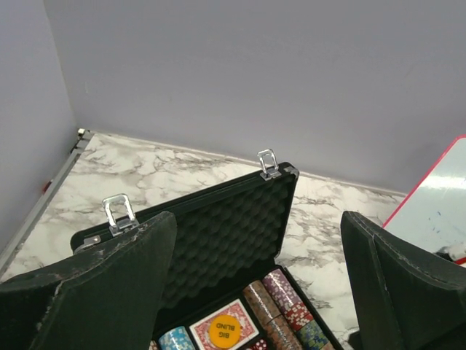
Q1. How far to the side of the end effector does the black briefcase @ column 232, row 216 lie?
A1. About 2.1in left.

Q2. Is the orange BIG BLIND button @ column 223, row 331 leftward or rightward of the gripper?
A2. I'd say left.

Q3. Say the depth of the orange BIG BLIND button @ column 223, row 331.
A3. It's 19.1in away.

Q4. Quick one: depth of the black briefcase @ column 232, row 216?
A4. It's about 17.7in away.

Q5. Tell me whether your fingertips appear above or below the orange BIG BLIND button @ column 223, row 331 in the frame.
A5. In the frame, the fingertips are above the orange BIG BLIND button @ column 223, row 331.

